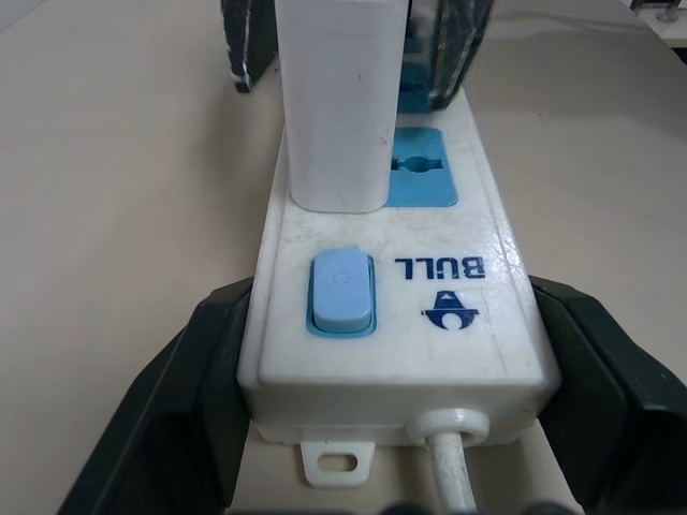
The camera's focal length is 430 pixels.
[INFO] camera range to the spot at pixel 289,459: 9.2 cm
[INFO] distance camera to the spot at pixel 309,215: 10.0 cm
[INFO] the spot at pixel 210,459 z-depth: 6.4 cm
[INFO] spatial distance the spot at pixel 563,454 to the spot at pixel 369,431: 3.6 cm
